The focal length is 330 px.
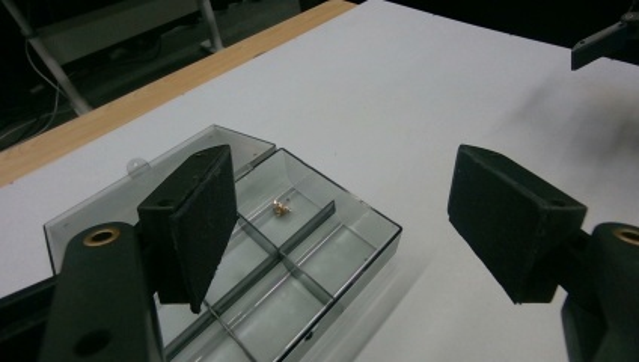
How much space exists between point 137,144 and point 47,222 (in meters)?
0.113

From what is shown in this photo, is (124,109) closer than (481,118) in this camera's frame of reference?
No

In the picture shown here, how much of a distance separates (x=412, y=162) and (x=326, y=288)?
0.153 meters

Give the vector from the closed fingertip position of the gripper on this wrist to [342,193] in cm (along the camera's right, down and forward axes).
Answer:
(0.7, 0.7, 13.3)

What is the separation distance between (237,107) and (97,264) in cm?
35.4

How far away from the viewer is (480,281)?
23.7 cm

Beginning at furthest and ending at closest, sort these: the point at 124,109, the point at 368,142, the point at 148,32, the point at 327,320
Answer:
the point at 148,32
the point at 124,109
the point at 368,142
the point at 327,320

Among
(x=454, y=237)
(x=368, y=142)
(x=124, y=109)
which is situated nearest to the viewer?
(x=454, y=237)

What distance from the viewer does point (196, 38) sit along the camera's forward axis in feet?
6.319

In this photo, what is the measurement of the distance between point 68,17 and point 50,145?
1304 millimetres

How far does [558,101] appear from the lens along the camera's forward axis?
36.9cm

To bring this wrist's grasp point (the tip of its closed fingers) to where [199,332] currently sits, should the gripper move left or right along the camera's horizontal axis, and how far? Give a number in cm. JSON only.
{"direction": "left", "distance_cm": 9.0}

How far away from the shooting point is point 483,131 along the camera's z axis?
1.129 feet

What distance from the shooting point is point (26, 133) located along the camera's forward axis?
1382 millimetres

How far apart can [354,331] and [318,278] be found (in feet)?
0.147

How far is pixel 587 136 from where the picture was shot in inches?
12.99

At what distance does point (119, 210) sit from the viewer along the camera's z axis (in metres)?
0.298

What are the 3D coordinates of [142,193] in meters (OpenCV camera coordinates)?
(-0.169, 0.012, 0.311)

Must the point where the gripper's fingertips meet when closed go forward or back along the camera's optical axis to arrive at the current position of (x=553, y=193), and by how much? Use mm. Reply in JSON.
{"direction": "back", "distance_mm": 36}

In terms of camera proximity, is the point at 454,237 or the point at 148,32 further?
the point at 148,32

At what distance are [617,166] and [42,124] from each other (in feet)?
6.189

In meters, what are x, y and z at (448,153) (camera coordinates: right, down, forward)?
(0.128, -0.028, 0.326)

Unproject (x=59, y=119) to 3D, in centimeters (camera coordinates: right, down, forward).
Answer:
(-117.8, -27.8, 146.9)

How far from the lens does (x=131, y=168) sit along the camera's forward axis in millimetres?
322

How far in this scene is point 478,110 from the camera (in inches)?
14.46

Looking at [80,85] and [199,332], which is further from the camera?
[80,85]

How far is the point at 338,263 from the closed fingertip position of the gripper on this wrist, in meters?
0.152
